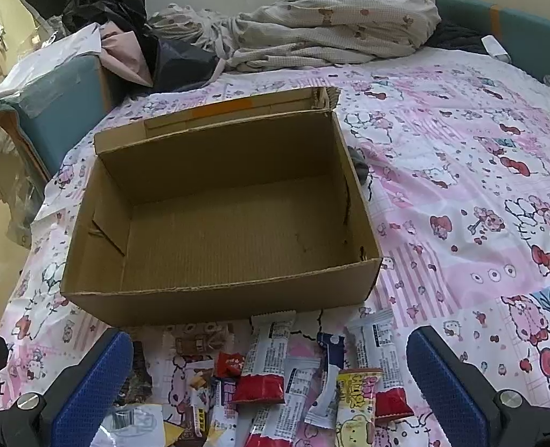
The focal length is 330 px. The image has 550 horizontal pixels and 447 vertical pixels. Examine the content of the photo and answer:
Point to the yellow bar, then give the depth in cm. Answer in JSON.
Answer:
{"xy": [354, 421], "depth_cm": 20.8}

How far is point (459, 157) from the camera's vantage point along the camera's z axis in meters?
0.47

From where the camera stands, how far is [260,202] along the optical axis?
40.9 centimetres

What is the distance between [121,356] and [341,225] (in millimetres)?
309

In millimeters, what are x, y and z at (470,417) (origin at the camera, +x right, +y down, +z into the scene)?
(48, 47, 61)

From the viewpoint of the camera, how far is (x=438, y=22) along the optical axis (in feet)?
3.25

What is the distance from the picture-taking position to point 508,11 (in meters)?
0.78

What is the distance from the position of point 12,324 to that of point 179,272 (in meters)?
0.27

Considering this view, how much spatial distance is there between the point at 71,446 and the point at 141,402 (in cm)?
23.7

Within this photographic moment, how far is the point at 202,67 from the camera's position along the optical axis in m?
0.98

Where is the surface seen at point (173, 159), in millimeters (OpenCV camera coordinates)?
(-119, -75, 374)

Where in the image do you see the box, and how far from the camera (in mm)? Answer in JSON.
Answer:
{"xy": [225, 295], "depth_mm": 259}

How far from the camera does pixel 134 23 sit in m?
0.99

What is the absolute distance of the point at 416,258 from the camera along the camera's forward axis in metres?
0.34

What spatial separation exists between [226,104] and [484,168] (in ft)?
1.38

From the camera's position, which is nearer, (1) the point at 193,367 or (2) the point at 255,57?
(1) the point at 193,367

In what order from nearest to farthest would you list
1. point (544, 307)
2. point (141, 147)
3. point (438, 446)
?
point (438, 446)
point (544, 307)
point (141, 147)

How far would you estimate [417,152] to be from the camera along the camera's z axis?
0.48 metres

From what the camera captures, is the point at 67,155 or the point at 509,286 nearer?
the point at 509,286
